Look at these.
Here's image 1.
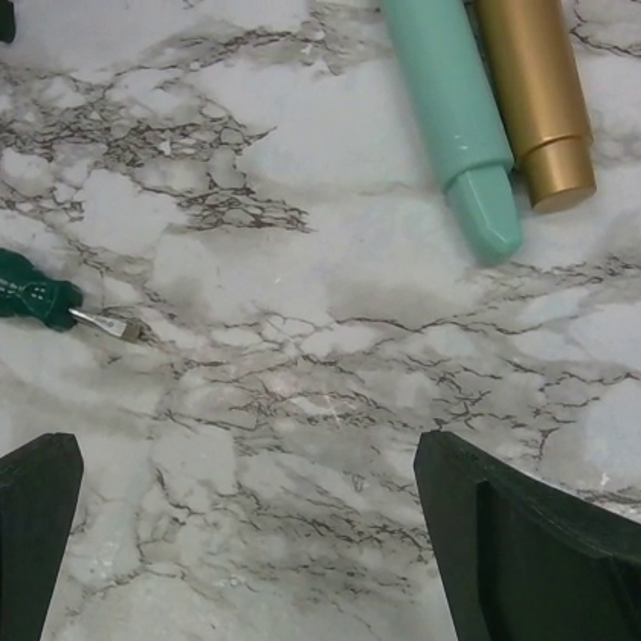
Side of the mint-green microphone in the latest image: right.
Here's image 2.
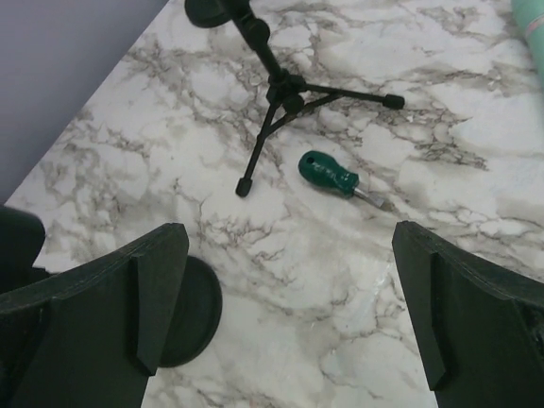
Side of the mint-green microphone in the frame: right.
